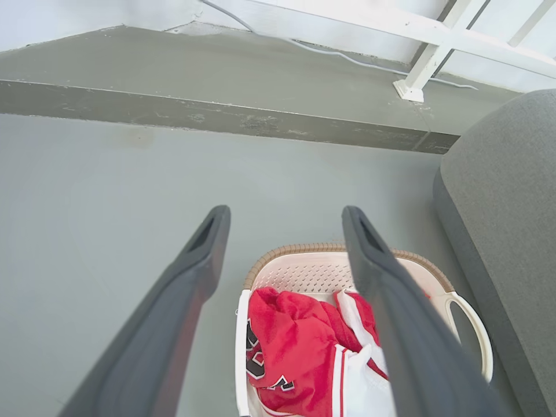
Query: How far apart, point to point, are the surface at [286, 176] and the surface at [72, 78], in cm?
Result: 44.1
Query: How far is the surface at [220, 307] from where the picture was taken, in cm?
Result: 42.6
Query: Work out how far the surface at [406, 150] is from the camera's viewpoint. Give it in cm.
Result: 74.4
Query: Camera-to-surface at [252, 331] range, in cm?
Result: 35.2
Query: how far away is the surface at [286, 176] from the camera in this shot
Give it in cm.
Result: 59.6
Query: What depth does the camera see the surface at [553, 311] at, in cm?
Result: 36.4
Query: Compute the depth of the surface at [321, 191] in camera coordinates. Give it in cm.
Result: 59.6
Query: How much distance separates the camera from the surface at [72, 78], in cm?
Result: 49.7
